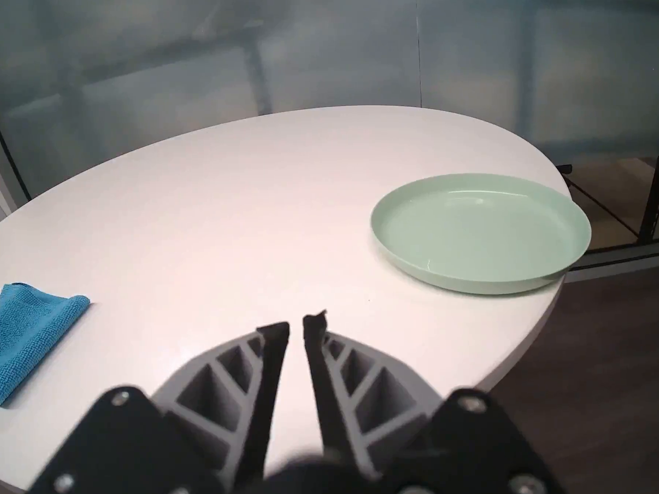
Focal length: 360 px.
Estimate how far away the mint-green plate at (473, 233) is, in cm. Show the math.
Real size ~ 17.7 cm
Opposite edges: (374, 233), (590, 233)
Size in the image = 590 - 374 = 216 px
Distance from the camera = focal length * real size / size in the image = 360 * 17.7 / 216 = 29.5 cm
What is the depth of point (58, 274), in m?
0.392
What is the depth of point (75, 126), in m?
1.081
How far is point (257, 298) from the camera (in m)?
0.296
